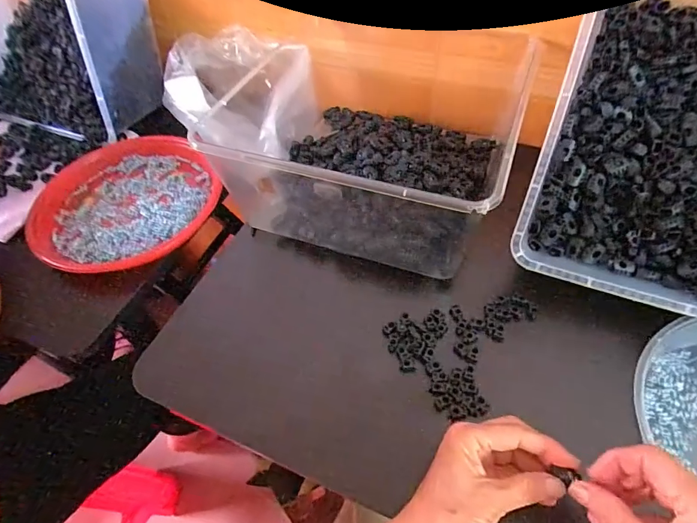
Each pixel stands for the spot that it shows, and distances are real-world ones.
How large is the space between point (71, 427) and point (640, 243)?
0.72 metres

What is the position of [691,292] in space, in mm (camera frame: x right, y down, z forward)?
(296, 27, 360)

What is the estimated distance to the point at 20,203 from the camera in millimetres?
642

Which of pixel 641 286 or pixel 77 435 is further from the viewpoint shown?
pixel 77 435

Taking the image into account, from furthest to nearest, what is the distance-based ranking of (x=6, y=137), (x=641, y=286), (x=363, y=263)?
(x=6, y=137)
(x=363, y=263)
(x=641, y=286)

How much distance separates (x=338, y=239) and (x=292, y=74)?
10.17 inches

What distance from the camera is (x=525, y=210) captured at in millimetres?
375

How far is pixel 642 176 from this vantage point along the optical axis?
1.267ft

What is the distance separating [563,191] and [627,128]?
0.08 m

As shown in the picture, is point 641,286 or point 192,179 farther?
point 192,179

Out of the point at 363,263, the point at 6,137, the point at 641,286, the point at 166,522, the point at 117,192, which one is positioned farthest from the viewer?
the point at 166,522

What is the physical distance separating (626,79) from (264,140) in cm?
40.1

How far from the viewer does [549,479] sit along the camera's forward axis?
289 millimetres

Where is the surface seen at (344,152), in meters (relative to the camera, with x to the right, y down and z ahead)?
(-0.004, -0.136, 0.518)

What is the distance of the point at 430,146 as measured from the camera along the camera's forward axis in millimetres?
540

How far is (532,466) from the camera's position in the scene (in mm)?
310

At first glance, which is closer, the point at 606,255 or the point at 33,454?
the point at 606,255

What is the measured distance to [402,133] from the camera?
1.838 ft

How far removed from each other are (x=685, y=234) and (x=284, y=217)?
398mm

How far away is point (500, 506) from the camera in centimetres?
28.0

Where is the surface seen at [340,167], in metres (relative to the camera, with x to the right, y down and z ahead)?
(-0.009, -0.113, 0.502)

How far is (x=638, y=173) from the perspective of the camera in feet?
1.27

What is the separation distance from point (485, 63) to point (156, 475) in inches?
44.58
